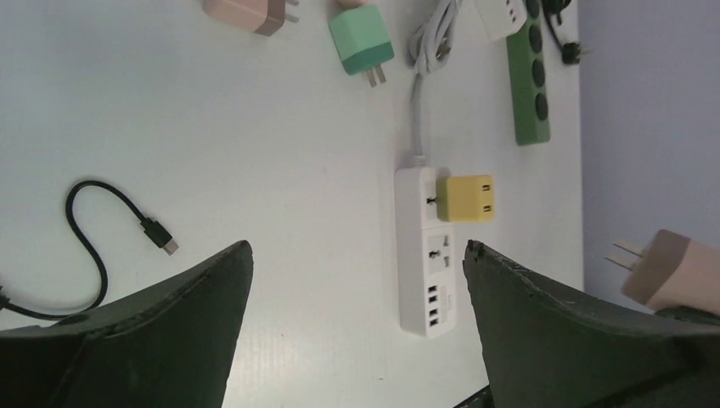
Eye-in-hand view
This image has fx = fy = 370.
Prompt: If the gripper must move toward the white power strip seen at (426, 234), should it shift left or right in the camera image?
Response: Right

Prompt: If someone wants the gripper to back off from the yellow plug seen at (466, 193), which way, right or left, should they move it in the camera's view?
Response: Left

